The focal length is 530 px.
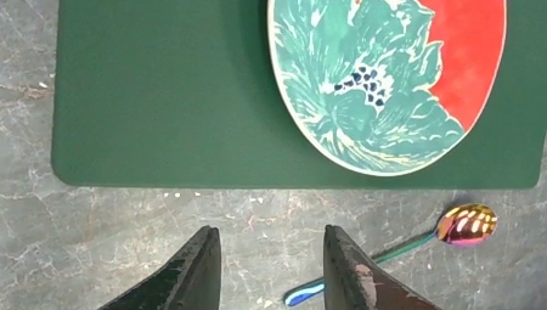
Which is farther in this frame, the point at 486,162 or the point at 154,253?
the point at 486,162

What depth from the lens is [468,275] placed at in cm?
49.0

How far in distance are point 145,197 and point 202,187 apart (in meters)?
0.038

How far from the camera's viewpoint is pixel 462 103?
418 mm

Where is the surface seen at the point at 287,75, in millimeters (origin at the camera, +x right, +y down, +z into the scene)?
(9, -50, 333)

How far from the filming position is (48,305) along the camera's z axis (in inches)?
12.02

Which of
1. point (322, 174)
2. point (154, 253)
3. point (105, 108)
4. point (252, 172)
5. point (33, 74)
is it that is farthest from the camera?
point (322, 174)

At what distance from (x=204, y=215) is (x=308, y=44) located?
0.132m

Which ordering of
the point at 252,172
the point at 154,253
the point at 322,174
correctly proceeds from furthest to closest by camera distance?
1. the point at 322,174
2. the point at 252,172
3. the point at 154,253

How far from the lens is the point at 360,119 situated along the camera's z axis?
38.1cm

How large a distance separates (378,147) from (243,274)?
13.4 cm

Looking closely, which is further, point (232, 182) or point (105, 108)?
point (232, 182)

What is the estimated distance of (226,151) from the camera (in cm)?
34.8

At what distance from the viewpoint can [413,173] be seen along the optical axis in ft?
1.419

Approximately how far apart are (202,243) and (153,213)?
0.210m

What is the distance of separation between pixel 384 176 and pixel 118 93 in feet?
0.708

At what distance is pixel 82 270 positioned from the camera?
0.313 m

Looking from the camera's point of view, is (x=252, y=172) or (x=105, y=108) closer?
(x=105, y=108)

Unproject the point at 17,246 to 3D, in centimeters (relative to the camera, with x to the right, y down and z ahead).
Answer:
(-14.4, 5.1, 29.3)

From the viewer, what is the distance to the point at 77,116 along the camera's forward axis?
0.979ft

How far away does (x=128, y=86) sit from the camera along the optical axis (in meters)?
0.310

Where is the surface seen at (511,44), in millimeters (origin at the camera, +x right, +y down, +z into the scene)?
(212, -99, 469)

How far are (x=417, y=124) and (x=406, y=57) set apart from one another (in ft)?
0.170
